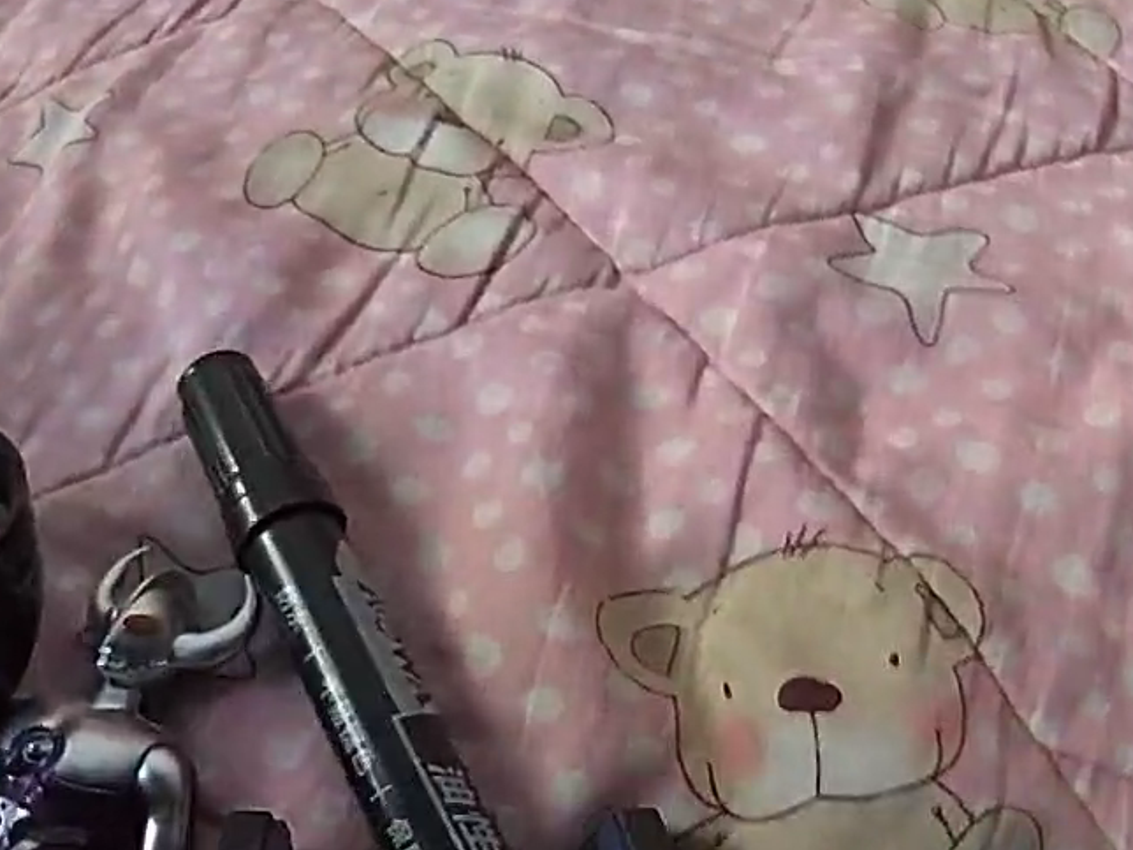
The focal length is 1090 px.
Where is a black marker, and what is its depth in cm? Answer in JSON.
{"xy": [409, 785], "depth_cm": 12.1}
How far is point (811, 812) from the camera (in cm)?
11.8
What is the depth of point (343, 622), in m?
0.13
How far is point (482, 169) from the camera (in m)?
0.18
